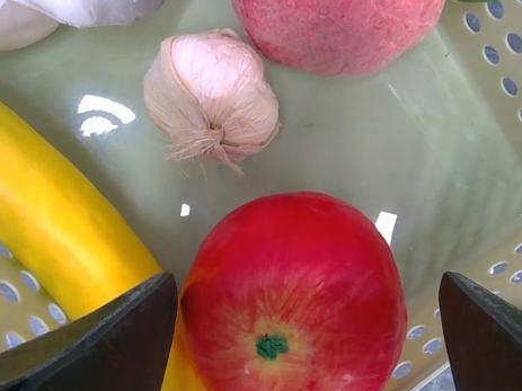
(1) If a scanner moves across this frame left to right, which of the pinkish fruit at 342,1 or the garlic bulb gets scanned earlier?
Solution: the garlic bulb
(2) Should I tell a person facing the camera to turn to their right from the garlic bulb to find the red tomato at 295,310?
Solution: no
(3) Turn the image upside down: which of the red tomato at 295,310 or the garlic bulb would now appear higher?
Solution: the red tomato
